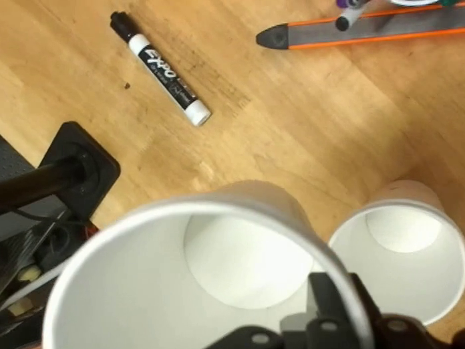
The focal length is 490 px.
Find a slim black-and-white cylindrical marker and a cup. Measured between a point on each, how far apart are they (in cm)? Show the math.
Slim black-and-white cylindrical marker: at (124, 26), depth: about 42.6 cm
Cup: at (400, 245), depth: about 40.7 cm
Gap across the image: about 30.1 cm
Depth gap = 42.6 - 40.7 = 1.9 cm
Total distance = sqrt(gap across the image^2 + depth gap^2) = sqrt(30.1^2 + 1.9^2) = 30.2 cm
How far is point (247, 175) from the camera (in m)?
0.455
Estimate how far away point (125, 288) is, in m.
0.187
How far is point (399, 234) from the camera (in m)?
0.405
